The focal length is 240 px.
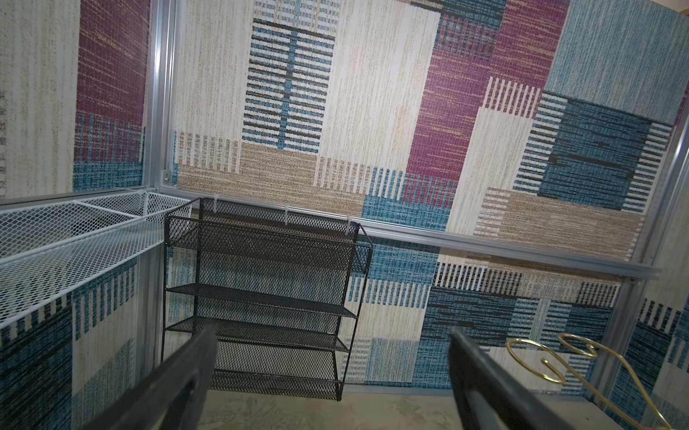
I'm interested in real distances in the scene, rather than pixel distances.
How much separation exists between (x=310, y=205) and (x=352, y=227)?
0.104 metres

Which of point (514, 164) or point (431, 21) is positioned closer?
point (431, 21)

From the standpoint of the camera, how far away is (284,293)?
56.0 centimetres

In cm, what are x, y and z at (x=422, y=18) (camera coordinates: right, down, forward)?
(17.9, -35.8, 48.2)

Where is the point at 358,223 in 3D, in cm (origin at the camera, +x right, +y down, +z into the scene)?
(5.2, 2.8, 50.0)

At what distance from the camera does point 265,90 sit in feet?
1.568

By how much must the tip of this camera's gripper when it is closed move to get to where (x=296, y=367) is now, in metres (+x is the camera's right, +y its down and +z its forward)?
(-0.082, 0.283, 0.446)

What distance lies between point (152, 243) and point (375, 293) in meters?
0.463

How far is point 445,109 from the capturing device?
1.713 feet

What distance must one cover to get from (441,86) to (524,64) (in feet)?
0.635

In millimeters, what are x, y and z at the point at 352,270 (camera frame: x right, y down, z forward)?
(31, 95, 402)

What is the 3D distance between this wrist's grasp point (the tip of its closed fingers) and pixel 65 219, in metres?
0.366

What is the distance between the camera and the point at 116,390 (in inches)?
18.31

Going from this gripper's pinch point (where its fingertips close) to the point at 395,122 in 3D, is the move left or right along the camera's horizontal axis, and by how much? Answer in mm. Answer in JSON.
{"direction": "right", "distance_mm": 134}

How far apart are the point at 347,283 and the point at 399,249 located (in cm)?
15.2

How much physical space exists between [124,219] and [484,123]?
2.270 feet

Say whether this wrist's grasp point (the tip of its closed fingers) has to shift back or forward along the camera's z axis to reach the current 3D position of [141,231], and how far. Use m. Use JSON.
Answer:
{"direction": "forward", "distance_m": 0.249}

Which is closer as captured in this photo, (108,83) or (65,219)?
(65,219)

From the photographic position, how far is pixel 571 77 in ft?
1.780

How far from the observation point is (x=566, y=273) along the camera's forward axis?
0.654m

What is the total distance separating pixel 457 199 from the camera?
0.570 meters

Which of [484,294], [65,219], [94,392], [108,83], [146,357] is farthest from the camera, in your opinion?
[484,294]

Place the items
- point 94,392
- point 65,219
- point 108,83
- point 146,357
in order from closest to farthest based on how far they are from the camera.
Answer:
1. point 65,219
2. point 108,83
3. point 94,392
4. point 146,357

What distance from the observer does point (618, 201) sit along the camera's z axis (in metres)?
0.623

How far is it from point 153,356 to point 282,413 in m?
0.303

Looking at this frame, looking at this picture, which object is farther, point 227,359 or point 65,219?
point 227,359

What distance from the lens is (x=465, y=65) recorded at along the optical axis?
508mm
